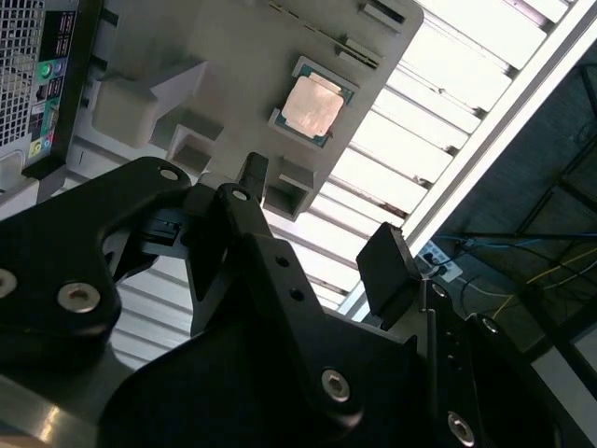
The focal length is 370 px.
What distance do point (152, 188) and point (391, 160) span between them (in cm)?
29.5

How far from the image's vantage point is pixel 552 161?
1200 millimetres

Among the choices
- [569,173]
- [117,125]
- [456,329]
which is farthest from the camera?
[569,173]

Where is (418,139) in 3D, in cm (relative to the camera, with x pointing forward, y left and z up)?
(34.5, -11.4, 7.7)

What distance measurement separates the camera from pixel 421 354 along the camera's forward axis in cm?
8.4

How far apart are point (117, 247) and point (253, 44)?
0.268 metres

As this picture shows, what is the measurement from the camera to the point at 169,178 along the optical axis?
102 millimetres

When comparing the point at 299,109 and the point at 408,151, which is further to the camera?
the point at 408,151

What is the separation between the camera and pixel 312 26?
29.3 cm

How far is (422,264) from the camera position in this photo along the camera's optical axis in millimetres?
1387

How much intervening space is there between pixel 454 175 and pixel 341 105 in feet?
0.452

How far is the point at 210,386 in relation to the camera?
61 millimetres

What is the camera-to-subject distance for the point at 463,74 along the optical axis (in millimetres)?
316

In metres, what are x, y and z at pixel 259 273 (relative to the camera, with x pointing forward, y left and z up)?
(0.080, 0.008, -0.011)

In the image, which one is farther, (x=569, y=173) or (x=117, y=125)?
(x=569, y=173)

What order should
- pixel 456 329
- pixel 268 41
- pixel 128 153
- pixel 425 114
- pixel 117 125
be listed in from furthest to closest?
pixel 128 153 > pixel 425 114 > pixel 268 41 > pixel 117 125 > pixel 456 329

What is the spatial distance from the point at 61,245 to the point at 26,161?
31.1 cm

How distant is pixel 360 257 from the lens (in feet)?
0.504

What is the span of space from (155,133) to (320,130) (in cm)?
15.3

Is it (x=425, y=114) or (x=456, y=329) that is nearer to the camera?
(x=456, y=329)

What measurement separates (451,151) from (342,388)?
335 mm

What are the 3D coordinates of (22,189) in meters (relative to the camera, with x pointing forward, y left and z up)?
(0.297, 0.223, 0.027)

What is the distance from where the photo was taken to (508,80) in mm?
318
